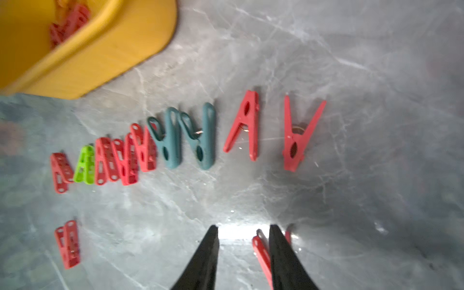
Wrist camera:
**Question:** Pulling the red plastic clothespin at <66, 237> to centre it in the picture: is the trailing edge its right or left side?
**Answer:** left

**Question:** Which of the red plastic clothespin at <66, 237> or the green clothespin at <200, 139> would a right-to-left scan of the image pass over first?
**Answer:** the green clothespin

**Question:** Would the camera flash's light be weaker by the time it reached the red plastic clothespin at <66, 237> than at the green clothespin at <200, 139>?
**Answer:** yes

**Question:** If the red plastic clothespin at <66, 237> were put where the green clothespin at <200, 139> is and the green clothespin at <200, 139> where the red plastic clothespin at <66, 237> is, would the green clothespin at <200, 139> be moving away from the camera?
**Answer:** yes

